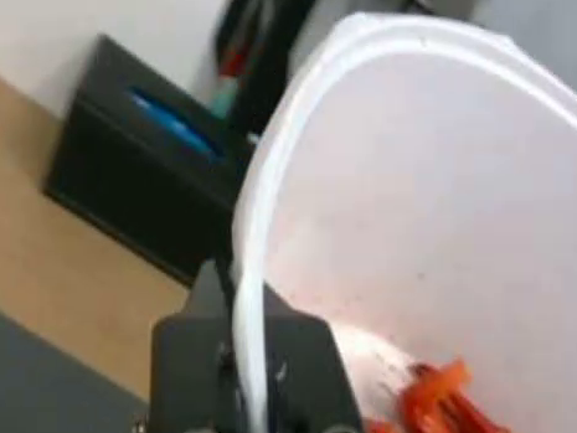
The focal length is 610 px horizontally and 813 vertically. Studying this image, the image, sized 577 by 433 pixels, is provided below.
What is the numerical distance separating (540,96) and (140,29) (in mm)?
526

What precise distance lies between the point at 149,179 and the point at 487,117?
1.368ft

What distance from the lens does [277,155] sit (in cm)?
14.4

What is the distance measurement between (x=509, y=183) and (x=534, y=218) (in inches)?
0.57

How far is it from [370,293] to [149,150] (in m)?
0.383

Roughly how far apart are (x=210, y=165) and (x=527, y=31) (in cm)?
237.6

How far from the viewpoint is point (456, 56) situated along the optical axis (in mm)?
202

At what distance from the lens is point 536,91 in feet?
0.703

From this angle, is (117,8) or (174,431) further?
(117,8)

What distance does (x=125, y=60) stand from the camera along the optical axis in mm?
653

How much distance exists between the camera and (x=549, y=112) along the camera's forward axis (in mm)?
218

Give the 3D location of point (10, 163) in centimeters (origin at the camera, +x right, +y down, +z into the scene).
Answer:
(-27.7, -4.2, 57.4)

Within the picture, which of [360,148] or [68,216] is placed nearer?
[360,148]

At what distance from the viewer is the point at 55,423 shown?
1.390ft

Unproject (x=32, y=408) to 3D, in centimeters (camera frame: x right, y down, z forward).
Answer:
(-19.0, 10.7, 41.9)

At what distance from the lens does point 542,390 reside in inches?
9.57

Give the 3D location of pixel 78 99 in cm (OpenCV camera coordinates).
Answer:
(-19.6, -8.3, 55.3)

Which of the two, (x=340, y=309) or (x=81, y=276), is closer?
(x=340, y=309)

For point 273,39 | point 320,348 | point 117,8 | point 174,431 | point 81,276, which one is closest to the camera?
point 174,431

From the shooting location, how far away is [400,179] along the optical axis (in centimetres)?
21.7

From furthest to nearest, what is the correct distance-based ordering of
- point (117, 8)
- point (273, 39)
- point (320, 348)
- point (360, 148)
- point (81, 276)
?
point (273, 39) > point (117, 8) > point (81, 276) > point (360, 148) > point (320, 348)

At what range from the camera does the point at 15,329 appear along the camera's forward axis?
45.3 centimetres

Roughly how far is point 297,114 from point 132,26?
21.89 inches
